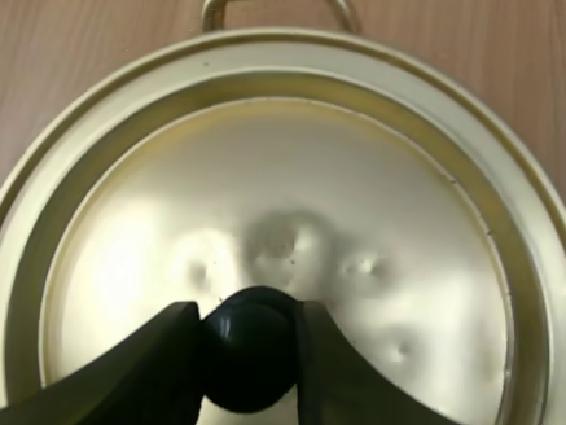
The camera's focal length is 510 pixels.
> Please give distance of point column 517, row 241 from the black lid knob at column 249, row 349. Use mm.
It's about 82 mm.
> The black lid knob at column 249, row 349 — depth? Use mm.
I'd estimate 116 mm.
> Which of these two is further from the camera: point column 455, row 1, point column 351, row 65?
Point column 455, row 1, it's more distant.
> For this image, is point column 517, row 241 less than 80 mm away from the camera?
no
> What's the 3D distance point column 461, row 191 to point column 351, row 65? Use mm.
~51 mm
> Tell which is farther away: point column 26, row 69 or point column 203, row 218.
The more distant is point column 26, row 69.
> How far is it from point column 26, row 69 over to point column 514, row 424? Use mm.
About 292 mm apart.
